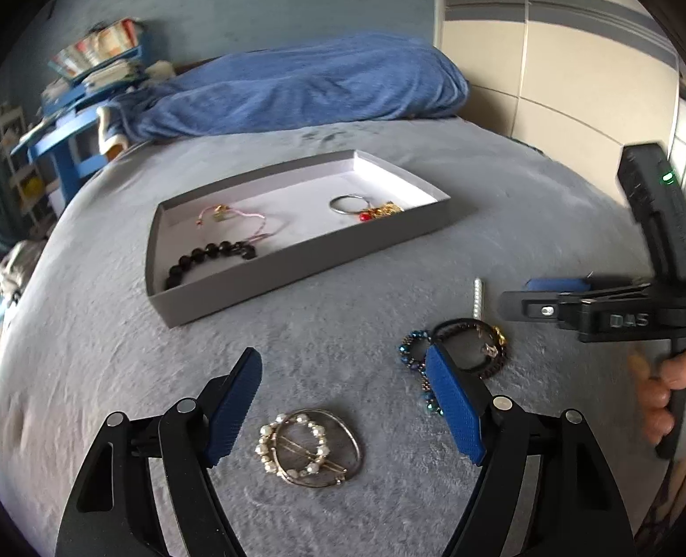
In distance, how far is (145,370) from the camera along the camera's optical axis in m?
0.15

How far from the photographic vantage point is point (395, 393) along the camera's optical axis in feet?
0.49

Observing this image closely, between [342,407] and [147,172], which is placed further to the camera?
[147,172]

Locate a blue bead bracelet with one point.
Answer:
(413, 347)

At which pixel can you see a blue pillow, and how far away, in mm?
(299, 91), 737 mm

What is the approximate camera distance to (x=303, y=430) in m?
0.13

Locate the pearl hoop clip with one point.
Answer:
(308, 446)

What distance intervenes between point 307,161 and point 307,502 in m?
0.37

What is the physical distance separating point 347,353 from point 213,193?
26.7 cm

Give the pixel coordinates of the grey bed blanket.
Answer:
(344, 325)

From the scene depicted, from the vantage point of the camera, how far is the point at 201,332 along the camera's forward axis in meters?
0.18

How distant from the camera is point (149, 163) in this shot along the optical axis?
1.748 feet

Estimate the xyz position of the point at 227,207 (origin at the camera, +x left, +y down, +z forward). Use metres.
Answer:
(0.135, -0.083, 0.291)

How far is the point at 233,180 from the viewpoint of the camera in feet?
1.02

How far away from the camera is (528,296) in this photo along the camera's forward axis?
13.3 cm

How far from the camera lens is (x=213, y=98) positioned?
693mm

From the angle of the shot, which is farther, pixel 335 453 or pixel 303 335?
pixel 303 335

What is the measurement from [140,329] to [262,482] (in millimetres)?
157

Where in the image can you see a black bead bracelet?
(198, 261)

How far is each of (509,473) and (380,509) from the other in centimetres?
9.2

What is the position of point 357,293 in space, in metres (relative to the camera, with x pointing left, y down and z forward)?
(-0.011, 0.012, 0.209)

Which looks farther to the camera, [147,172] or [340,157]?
[147,172]
